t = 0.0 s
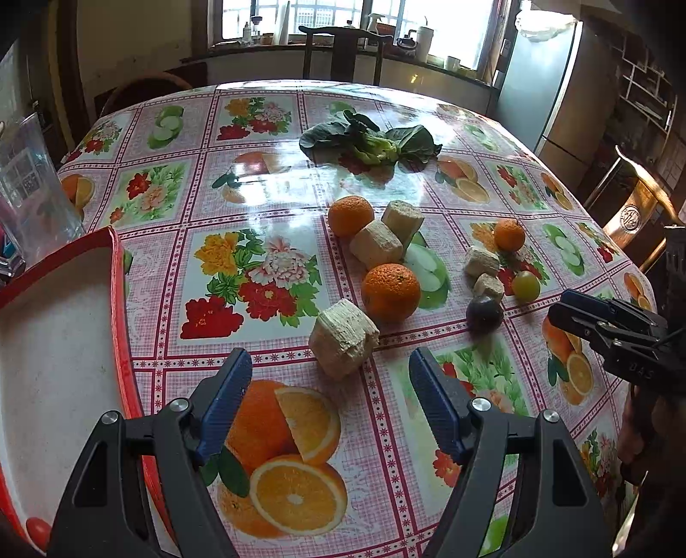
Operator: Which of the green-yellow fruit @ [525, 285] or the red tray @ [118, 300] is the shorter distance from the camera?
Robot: The red tray is nearer.
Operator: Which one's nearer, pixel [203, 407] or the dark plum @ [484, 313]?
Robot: Pixel [203, 407] is closer.
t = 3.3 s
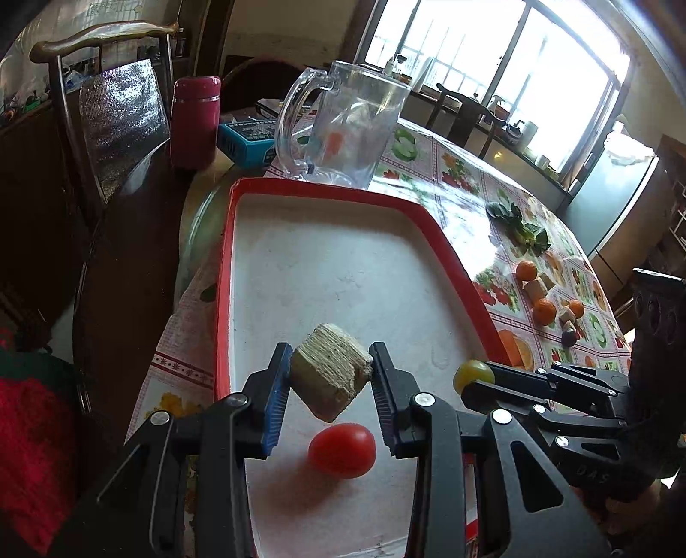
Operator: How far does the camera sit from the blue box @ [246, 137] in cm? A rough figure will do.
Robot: It's about 27 centimeters away.
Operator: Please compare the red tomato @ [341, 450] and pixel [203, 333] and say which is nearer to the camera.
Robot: The red tomato @ [341, 450].
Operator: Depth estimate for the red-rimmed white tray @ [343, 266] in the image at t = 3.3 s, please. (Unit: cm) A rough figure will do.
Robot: The red-rimmed white tray @ [343, 266] in the image at t = 3.3 s sits about 22 centimeters away.
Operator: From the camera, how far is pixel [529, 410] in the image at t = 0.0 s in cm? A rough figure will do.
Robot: Roughly 13 centimeters from the viewpoint.
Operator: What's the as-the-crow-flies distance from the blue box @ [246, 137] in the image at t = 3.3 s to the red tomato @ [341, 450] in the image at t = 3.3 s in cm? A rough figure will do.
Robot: I get 32 centimeters.
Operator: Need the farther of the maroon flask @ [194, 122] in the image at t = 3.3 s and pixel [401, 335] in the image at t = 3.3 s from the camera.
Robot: The maroon flask @ [194, 122] in the image at t = 3.3 s is deeper.
